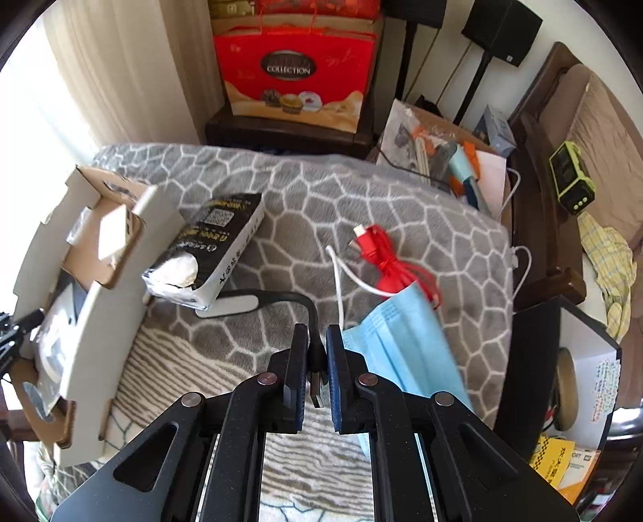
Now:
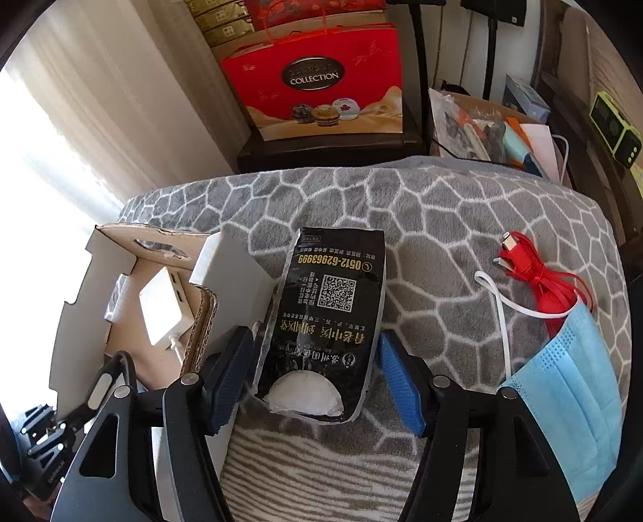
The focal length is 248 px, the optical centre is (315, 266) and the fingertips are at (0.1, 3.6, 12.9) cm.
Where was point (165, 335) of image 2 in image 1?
[110, 255]
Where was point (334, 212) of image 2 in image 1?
[243, 186]
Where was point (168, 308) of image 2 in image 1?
[115, 236]
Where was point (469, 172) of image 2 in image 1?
[371, 176]
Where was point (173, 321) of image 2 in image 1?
[117, 245]
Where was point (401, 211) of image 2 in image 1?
[290, 194]
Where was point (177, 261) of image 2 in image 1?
[130, 202]
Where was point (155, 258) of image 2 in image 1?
[115, 198]
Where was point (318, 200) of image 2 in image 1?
[236, 176]
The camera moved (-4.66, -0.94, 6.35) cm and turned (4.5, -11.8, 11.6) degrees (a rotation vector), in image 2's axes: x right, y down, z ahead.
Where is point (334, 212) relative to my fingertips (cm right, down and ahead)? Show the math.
In image 1: (243, 186)
Lens distortion: too large to triangulate
Estimated depth ≈ 17.0 cm
Right of the camera = (x - centre x) × depth / focal length = (334 - 315) × 17.0 / 248 = 1.3 cm
Down from the camera = (y - centre y) × depth / focal length = (212 - 266) × 17.0 / 248 = -3.7 cm
From the fingertips = (right, down, depth) - fingertips = (1.3, -3.7, 17.0) - (0.1, 3.6, 12.9) = (1.2, -7.3, 4.1) cm
Would the fingertips close on that exact spot? no
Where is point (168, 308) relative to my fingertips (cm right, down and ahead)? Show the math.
In image 1: (115, 236)
Lens distortion: too large to triangulate
Estimated depth ≈ 15.1 cm
Right of the camera ≈ -10.4 cm
Down from the camera ≈ 3.0 cm
From the fingertips = (right, down, depth) - fingertips = (-10.4, 3.0, 15.1) - (0.1, 3.6, 12.9) = (-10.5, -0.6, 2.2) cm
Would the fingertips close on that exact spot? no
